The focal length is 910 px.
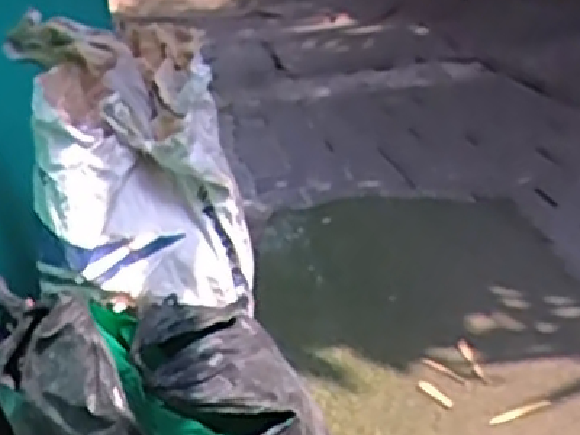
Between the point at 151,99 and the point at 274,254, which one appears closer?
the point at 151,99

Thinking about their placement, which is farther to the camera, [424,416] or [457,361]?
[457,361]

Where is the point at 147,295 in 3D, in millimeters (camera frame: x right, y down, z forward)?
(-146, 79, 932)

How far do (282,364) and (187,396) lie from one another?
0.287 ft

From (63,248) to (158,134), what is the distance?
5.89 inches

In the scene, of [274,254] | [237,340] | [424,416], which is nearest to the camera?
[237,340]

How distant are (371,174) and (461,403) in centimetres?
110.1

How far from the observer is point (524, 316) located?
137.0 cm

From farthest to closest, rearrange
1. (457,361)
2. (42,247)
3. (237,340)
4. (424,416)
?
(457,361), (424,416), (42,247), (237,340)

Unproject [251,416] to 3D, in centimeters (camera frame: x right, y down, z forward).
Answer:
(-3.2, 16.4, 75.2)

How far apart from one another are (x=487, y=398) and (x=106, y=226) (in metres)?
0.555

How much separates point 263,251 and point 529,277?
0.498m

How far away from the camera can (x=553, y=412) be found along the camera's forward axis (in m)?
1.097

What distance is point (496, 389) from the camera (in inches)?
46.83

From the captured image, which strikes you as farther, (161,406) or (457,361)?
(457,361)

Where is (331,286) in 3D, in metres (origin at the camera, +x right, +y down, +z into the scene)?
(0.068, 0.114, 1.516)

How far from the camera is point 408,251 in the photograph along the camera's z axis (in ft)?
5.228

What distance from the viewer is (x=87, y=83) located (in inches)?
36.79

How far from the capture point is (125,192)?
3.085 feet

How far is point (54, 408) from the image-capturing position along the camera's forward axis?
0.766 metres

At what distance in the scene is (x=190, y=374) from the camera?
77.5cm

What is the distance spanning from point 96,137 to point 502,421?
0.591 meters

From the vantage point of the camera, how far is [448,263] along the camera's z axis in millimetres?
1570
